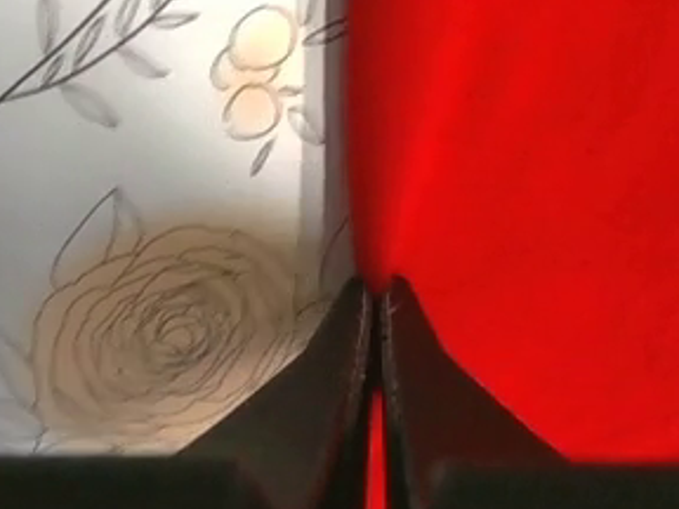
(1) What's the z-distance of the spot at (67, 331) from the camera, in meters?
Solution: 0.133 meters
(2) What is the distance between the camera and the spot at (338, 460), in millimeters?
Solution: 77 millimeters
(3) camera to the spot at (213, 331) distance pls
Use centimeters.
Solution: 14.5 centimeters
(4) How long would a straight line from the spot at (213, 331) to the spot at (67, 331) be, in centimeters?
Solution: 2.2 centimeters
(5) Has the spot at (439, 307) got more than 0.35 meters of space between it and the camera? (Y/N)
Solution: N
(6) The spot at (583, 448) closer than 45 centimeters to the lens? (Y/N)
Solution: Y
